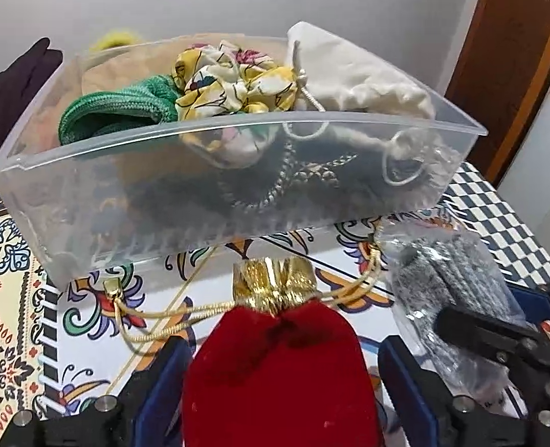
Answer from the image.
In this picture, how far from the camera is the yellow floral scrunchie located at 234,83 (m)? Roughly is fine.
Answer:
Roughly 0.15 m from the viewpoint.
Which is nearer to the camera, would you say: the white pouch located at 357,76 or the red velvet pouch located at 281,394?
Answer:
The red velvet pouch is closer.
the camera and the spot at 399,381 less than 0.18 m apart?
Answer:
yes
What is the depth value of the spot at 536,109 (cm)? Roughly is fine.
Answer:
91 cm or so.
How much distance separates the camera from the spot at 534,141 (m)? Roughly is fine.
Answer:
Depth: 0.96 m.
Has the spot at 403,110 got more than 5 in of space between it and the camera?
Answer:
yes
